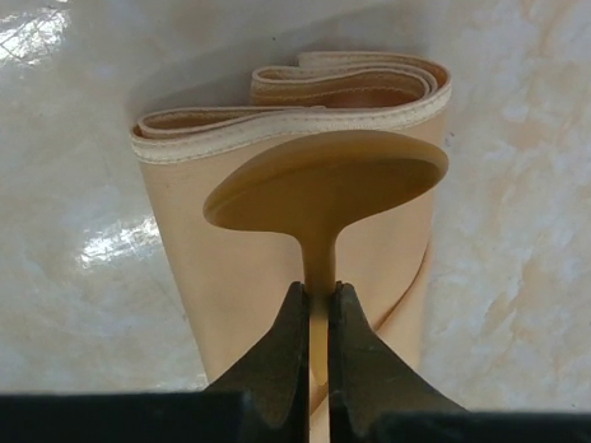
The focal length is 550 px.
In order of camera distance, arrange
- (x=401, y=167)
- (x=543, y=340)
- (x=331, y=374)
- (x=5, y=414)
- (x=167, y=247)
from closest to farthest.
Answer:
(x=5, y=414) < (x=331, y=374) < (x=401, y=167) < (x=167, y=247) < (x=543, y=340)

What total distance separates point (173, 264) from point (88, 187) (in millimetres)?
38

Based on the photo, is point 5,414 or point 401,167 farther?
point 401,167

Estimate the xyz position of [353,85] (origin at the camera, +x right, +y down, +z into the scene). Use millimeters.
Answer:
(19, -44, 178)

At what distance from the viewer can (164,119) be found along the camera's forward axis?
0.170m

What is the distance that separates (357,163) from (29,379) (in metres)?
0.171

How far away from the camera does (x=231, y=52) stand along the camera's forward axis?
17.5 cm

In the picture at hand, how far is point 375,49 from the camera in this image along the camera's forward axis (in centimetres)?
18.6

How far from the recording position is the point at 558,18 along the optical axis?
19.6 centimetres

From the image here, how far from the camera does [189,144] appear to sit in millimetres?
157

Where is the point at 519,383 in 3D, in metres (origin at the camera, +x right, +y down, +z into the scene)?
(0.129, 0.094, 0.309)

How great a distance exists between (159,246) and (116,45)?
0.073 m

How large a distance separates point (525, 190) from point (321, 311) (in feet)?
0.481

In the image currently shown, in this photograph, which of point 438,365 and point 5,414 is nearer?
point 5,414

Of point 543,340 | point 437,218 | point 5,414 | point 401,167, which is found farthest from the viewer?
point 543,340

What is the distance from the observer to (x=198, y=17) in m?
0.167

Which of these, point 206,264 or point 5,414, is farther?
point 206,264

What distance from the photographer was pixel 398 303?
0.224m

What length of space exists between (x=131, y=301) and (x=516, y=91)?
0.553 ft

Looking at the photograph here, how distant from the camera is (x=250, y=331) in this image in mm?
205

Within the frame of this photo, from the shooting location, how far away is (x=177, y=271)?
0.190 metres

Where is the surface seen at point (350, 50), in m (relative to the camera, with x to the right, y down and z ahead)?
(0.019, -0.057, 0.184)

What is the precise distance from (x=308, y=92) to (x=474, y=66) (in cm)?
6.7
